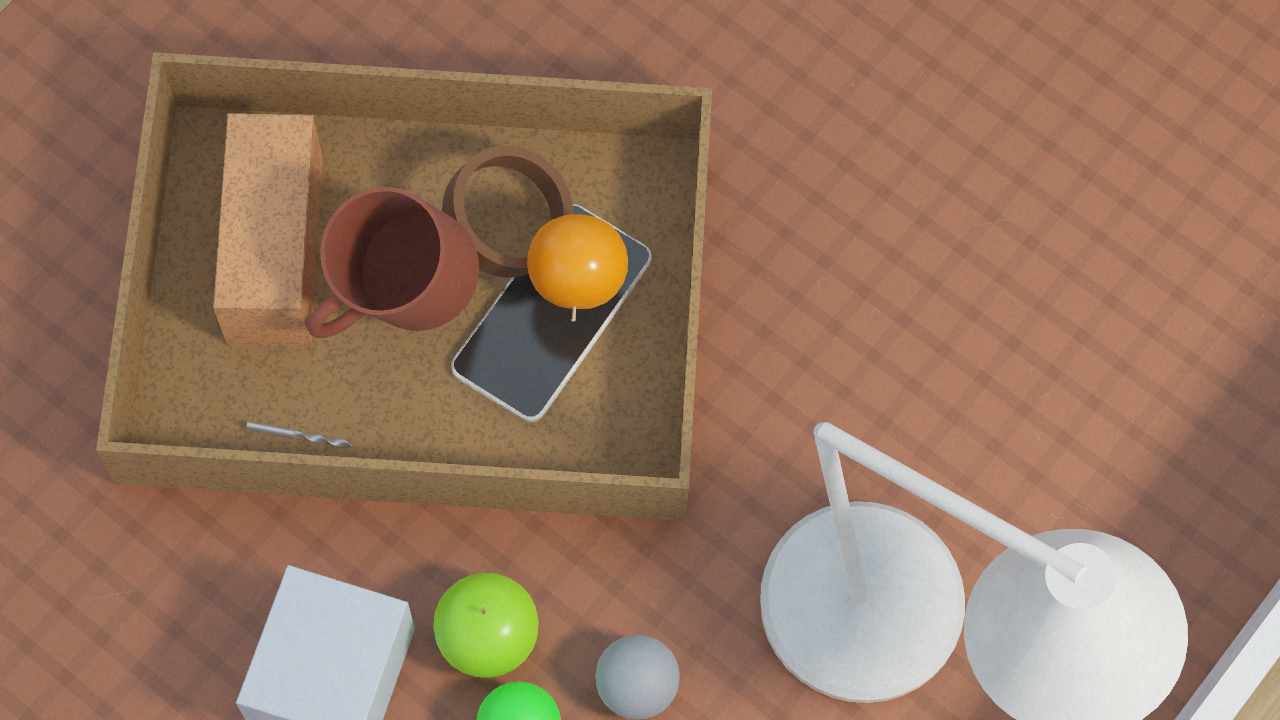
<question>Can you tell if the box seen at (268, 229) is more than 10 feet away from the camera?</question>
<answer>nope</answer>
<question>Now find how far the ball seen at (637, 677) is from the box seen at (268, 229). Measure in feet. Digits only.</question>
<answer>1.3</answer>
<question>In the actual world, the surface at (927, 631) is how far from the surface at (747, 12) in feet? Digits only.</question>
<answer>1.6</answer>
<question>For the log: distance between the surface at (583, 88) and the surface at (854, 556) in feet? Digits only.</question>
<answer>1.3</answer>
<question>Camera-to-surface at (583, 88) range in feet? Digits only.</question>
<answer>6.0</answer>
<question>The ball seen at (637, 677): more than 4 feet from the lens or not?</question>
<answer>yep</answer>
<question>Could you estimate how far the surface at (747, 12) is from the camera in feet? Digits only.</question>
<answer>6.4</answer>
